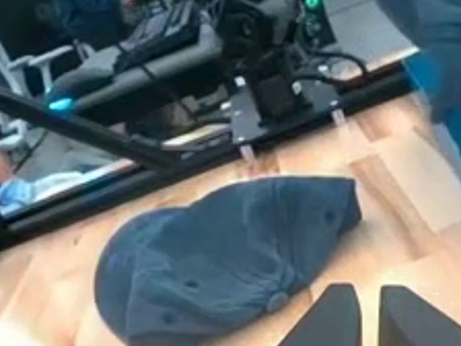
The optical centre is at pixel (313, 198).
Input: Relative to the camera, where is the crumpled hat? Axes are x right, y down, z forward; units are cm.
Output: -6.2, 4.4, 48.2
